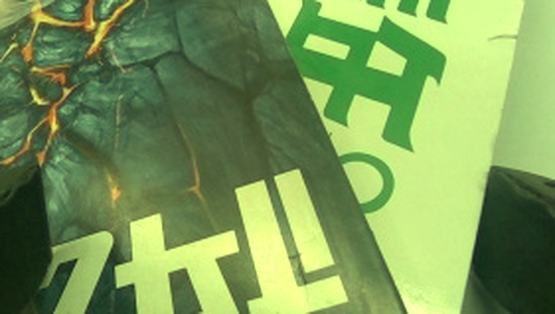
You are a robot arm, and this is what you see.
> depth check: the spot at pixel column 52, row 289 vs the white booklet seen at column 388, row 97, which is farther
the white booklet seen at column 388, row 97
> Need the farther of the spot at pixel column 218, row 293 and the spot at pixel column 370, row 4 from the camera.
the spot at pixel column 370, row 4
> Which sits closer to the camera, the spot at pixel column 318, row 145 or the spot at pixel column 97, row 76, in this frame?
the spot at pixel column 318, row 145
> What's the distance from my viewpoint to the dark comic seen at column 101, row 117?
4.3 inches
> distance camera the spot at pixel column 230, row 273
3.2 inches
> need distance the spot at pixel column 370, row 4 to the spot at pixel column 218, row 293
3.6 inches
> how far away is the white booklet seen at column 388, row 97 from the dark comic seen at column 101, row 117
2.9 inches
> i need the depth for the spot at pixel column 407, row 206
3.7 inches
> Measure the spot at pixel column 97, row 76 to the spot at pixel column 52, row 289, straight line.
2.4 inches
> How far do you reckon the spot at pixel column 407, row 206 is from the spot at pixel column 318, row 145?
0.9 inches
